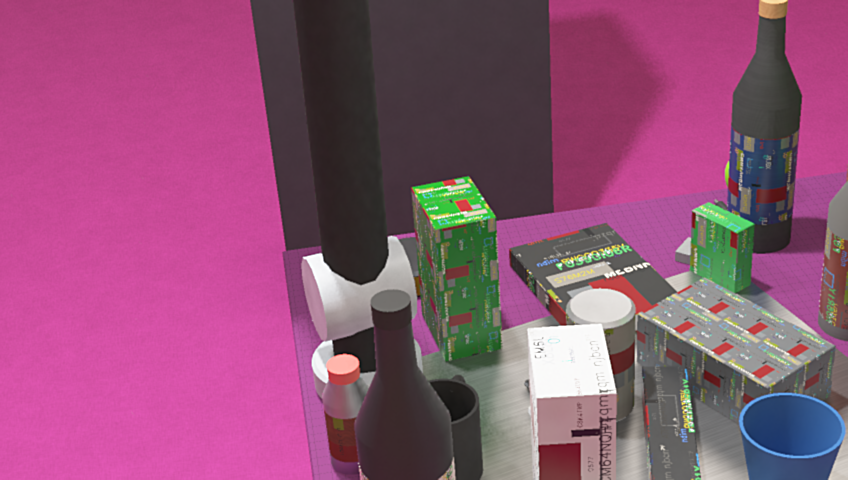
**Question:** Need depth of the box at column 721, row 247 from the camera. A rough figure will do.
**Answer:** 1.5m

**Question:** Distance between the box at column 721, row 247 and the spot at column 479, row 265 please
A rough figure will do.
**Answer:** 0.3m

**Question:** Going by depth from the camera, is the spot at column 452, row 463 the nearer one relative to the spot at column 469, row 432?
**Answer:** Yes

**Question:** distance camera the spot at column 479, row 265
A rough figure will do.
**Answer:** 1.4m

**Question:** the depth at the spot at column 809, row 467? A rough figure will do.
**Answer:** 1.2m

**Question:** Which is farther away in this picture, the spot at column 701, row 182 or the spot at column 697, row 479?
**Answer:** The spot at column 701, row 182

